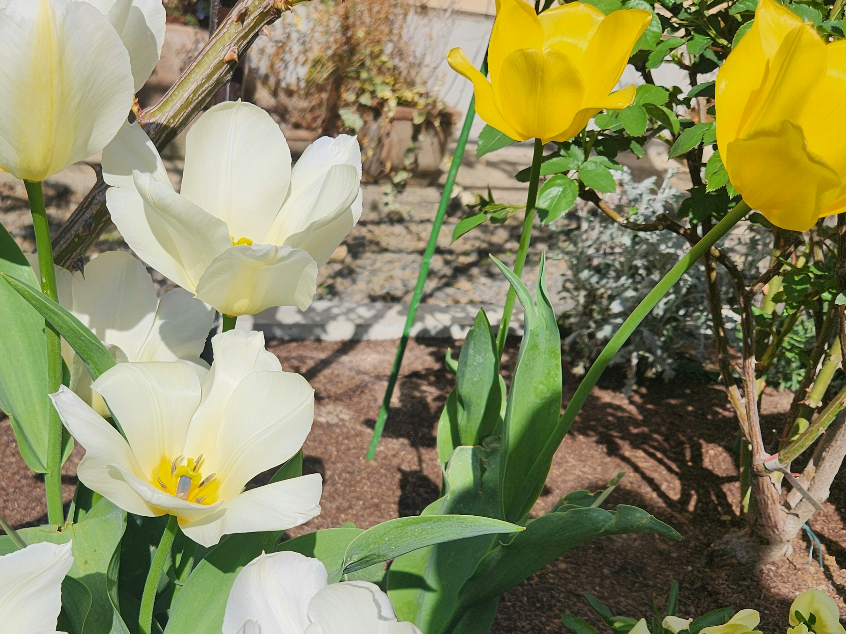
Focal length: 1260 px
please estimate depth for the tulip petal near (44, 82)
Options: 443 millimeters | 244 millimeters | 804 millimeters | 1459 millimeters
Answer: 443 millimeters
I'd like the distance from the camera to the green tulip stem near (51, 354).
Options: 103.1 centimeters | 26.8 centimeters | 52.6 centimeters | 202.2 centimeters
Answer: 52.6 centimeters
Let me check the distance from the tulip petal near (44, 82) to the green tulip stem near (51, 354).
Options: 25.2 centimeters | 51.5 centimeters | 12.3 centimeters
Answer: 12.3 centimeters
